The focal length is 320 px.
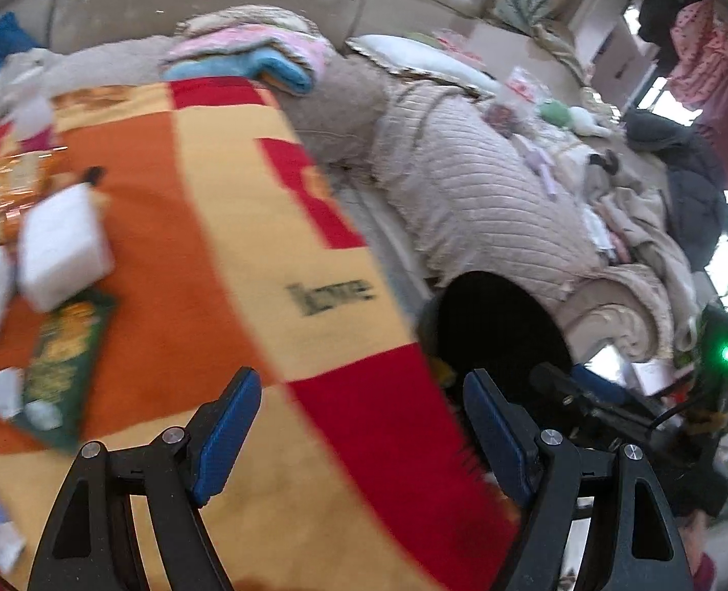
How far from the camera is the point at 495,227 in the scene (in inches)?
28.35

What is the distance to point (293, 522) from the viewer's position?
118mm

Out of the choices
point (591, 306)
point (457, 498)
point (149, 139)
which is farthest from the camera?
point (591, 306)

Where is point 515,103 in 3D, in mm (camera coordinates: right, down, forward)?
(538, -682, 873)

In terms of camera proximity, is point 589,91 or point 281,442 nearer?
point 281,442

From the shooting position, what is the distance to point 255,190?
0.779 ft

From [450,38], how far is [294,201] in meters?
1.569

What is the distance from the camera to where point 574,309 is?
0.593 m

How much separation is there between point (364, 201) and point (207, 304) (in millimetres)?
1008

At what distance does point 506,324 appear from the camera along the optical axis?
348mm

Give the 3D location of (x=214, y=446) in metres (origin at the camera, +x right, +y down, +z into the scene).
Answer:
(-0.041, 0.041, 0.072)

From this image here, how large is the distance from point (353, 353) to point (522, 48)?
1.829m

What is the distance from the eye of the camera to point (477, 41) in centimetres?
129.0

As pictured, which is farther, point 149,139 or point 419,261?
point 419,261

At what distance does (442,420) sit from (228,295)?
156 millimetres

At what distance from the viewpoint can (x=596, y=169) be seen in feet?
2.585

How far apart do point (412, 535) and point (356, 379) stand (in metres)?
0.097

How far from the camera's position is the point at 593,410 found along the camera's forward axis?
130 millimetres

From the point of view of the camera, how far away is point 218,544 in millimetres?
101

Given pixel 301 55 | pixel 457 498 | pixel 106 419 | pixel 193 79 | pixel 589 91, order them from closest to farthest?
pixel 106 419
pixel 457 498
pixel 193 79
pixel 301 55
pixel 589 91

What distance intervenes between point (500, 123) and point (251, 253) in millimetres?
1099

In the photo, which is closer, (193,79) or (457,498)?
(457,498)

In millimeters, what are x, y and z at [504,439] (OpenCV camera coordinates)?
(41, 42, 78)
